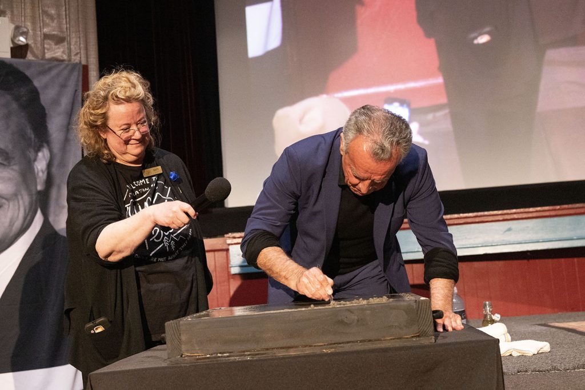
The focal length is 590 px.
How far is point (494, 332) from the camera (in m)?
3.182
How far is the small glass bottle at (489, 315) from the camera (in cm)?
363.5
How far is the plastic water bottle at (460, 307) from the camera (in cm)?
409.8
